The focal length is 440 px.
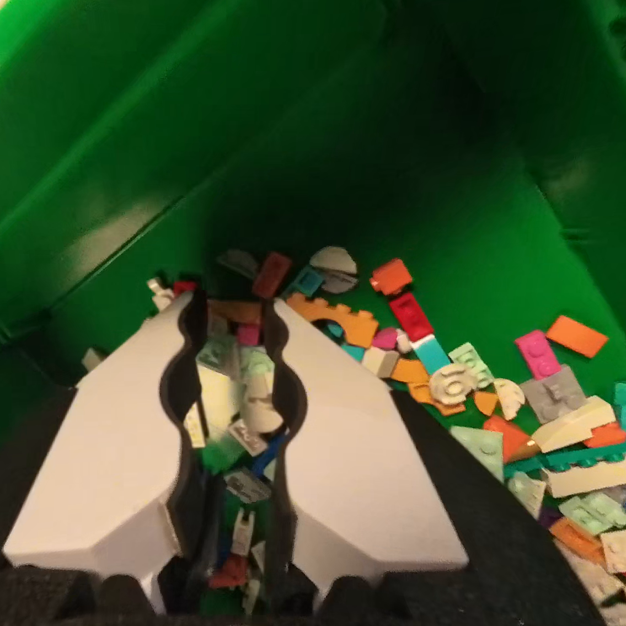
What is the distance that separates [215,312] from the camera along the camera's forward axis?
0.519 ft

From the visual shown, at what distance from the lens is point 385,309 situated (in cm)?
16.5

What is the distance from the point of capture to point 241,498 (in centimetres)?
17.6

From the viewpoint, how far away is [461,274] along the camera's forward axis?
162mm

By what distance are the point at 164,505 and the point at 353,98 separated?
0.430ft

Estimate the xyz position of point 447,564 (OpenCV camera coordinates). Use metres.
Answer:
(0.018, 0.036, 0.065)

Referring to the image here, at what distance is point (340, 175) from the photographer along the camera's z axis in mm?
153

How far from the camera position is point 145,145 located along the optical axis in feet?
0.318

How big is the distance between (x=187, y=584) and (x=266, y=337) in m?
0.103

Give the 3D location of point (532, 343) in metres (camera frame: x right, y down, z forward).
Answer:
(0.070, 0.011, 0.164)

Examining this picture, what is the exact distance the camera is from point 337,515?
69 mm

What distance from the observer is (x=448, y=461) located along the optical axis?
0.083 metres

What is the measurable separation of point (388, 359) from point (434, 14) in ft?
0.339

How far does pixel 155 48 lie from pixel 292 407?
0.072 m

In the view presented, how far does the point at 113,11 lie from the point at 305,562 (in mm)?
86

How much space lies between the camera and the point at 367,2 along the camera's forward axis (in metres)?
0.116

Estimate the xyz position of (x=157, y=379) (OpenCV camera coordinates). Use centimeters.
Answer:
(-3.4, 1.5, 9.1)
